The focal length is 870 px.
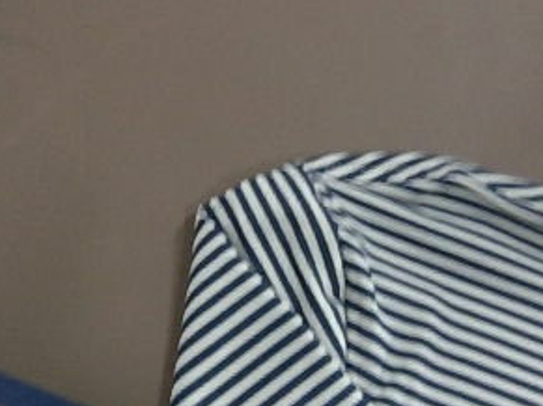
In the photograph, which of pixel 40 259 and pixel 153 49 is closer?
pixel 40 259

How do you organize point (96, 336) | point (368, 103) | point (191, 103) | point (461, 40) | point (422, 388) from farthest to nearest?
1. point (461, 40)
2. point (368, 103)
3. point (191, 103)
4. point (422, 388)
5. point (96, 336)

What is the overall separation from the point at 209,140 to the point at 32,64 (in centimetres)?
7.3

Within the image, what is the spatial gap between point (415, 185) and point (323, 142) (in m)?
0.038

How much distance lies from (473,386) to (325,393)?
0.188ft

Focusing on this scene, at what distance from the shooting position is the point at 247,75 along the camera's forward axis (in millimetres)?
345

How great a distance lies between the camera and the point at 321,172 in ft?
1.082

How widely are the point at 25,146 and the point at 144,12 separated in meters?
0.078

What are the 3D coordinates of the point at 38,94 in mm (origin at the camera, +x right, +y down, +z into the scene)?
(-86, -41, 315)

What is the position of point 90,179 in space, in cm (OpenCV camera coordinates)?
(-6.5, -0.8, 30.7)

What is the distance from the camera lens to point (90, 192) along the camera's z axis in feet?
0.999

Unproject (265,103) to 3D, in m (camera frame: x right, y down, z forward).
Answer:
(-0.002, -0.039, 0.342)

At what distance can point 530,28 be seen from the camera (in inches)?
15.64

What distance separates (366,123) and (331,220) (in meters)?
0.054

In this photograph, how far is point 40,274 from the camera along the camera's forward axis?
0.287m

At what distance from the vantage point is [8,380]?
0.882 feet

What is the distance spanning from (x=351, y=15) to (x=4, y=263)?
18.0 cm

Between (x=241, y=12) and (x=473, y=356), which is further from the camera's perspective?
(x=241, y=12)

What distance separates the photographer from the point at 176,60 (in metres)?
0.338

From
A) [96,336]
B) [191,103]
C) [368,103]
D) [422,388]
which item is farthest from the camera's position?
[368,103]

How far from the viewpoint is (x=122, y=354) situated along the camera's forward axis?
0.931 feet

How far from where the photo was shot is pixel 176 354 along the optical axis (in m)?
0.289

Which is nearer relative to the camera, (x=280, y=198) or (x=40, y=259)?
(x=40, y=259)
